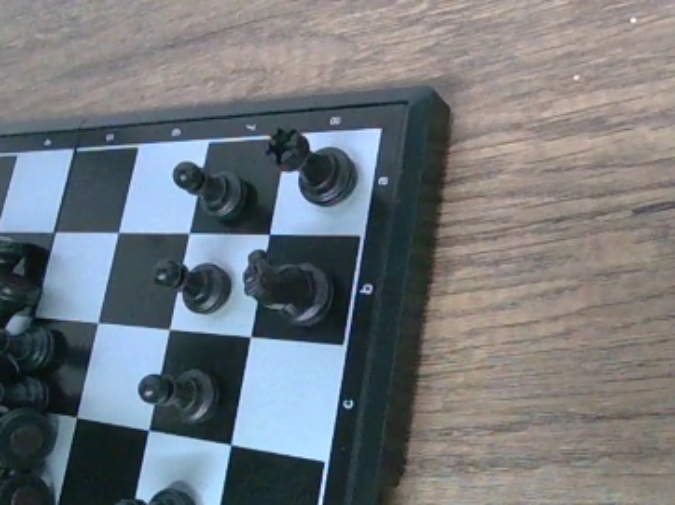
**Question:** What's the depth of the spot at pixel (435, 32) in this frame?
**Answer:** approximately 0.236 meters

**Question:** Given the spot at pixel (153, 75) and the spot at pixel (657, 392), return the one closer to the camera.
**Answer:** the spot at pixel (657, 392)

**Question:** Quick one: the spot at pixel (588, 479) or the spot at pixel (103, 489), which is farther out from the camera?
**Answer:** the spot at pixel (103, 489)

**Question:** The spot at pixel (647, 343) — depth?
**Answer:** approximately 0.177 meters

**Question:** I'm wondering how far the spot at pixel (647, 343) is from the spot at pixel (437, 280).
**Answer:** approximately 0.061 meters

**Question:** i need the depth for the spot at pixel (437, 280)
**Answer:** approximately 0.210 meters

